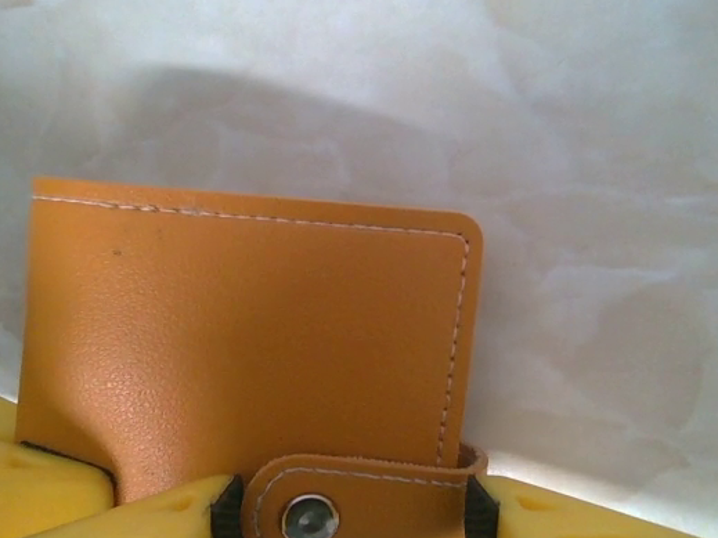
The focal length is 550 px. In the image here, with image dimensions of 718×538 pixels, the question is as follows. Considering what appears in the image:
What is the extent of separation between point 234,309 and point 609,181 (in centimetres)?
6.8

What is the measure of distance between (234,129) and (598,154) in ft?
0.224

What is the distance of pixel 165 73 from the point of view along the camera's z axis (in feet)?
0.368

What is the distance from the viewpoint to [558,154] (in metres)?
0.095

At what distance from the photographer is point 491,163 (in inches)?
3.86

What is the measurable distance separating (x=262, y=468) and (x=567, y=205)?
0.069 meters

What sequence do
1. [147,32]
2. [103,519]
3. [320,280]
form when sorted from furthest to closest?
[147,32] → [320,280] → [103,519]

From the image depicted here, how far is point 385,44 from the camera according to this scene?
0.100 m

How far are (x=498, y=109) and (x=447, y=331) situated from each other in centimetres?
4.0

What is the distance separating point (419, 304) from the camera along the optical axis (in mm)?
89

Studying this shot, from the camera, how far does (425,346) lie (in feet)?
0.294

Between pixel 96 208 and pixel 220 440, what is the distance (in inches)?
1.88

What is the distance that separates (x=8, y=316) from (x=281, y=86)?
0.090 meters

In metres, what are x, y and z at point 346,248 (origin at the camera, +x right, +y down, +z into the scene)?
(-0.002, -0.003, 0.091)

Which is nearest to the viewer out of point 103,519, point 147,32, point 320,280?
point 103,519

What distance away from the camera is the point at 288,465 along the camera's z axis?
0.292ft

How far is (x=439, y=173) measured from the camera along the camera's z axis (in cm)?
10.1

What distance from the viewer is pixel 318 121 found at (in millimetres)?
105

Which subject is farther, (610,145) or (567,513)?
(610,145)

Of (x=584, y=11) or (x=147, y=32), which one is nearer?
(x=584, y=11)

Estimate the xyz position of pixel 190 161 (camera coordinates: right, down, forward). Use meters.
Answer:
(-0.035, -0.022, 0.114)

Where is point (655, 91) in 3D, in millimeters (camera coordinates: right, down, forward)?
(48, -29, 90)

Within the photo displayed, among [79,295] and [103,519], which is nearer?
[103,519]
